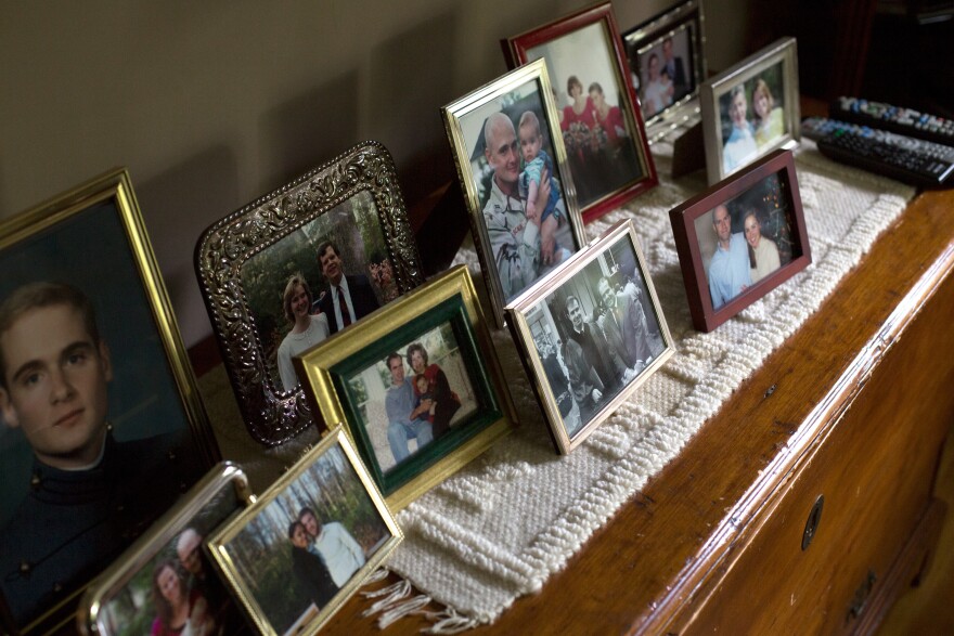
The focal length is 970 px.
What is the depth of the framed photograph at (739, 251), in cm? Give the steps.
Opposite edges: (790, 150), (696, 329)
True size ≈ 19.7 cm
Size in the image = √((790 − 696)² + (329 − 150)²) = 202 px
Distance from the camera = focal length × true size / size in the image = 970 × 19.7 / 202 = 94.6 cm
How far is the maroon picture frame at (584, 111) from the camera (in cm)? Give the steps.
Opposite edges: (552, 22), (620, 205)
True size ≈ 21.6 cm
Size in the image = √((620 − 552)² + (205 − 22)²) = 195 px
Distance from the camera = focal length × true size / size in the image = 970 × 21.6 / 195 = 107.4 cm
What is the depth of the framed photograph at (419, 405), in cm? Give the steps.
Opposite edges: (317, 426), (487, 326)
True size ≈ 15.2 cm
Size in the image = √((487 − 317)² + (426 − 326)²) = 197 px
Distance from the camera = focal length × true size / size in the image = 970 × 15.2 / 197 = 74.8 cm
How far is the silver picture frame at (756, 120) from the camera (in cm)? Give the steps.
Opposite edges: (795, 39), (709, 184)
True size ≈ 19.7 cm
Size in the image = √((795 − 709)² + (184 − 39)²) = 169 px
Distance from the camera = focal length × true size / size in the image = 970 × 19.7 / 169 = 113.1 cm
